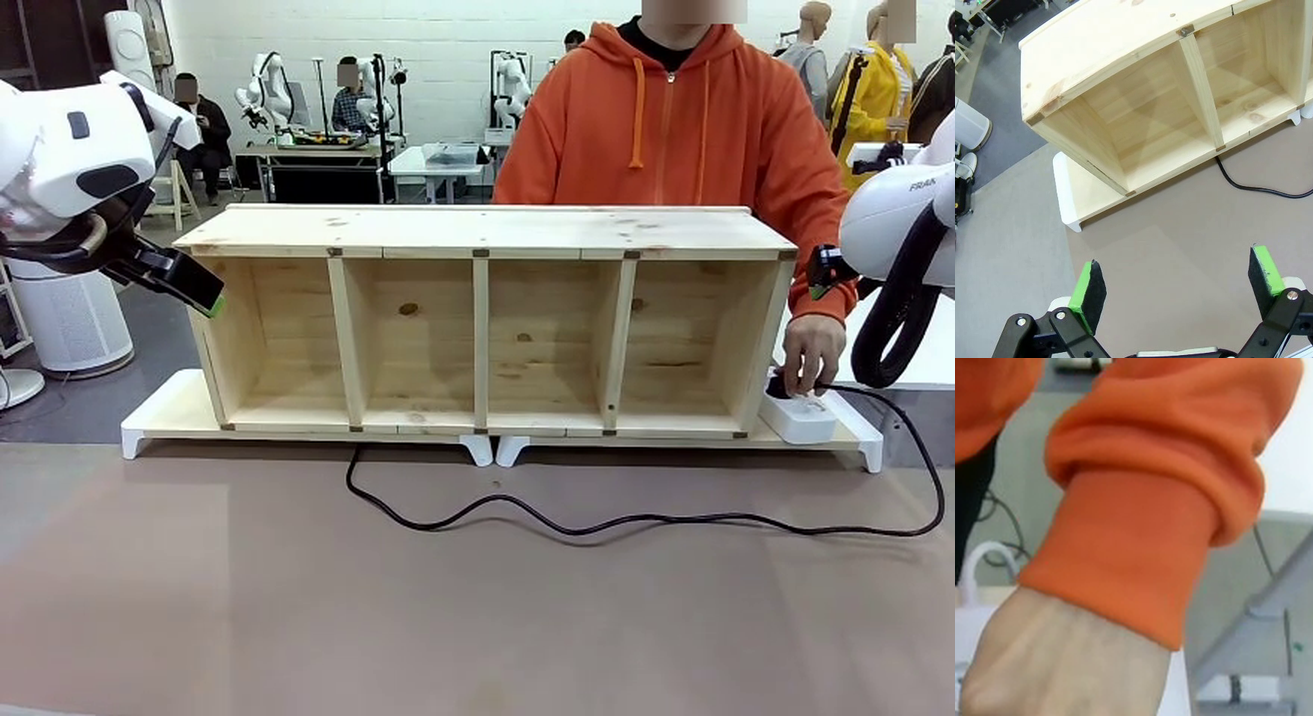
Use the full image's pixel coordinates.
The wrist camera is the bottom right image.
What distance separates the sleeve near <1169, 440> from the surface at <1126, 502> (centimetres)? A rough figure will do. Roughly 3 cm.
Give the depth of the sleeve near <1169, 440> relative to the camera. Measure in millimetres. Roughly 272 mm.
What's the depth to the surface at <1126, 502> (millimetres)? Roughly 267 mm.
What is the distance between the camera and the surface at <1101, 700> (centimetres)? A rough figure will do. Roughly 25 cm.
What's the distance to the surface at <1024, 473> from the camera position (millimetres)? Roughly 1617 mm.
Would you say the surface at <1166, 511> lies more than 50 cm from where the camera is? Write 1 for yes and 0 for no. 0
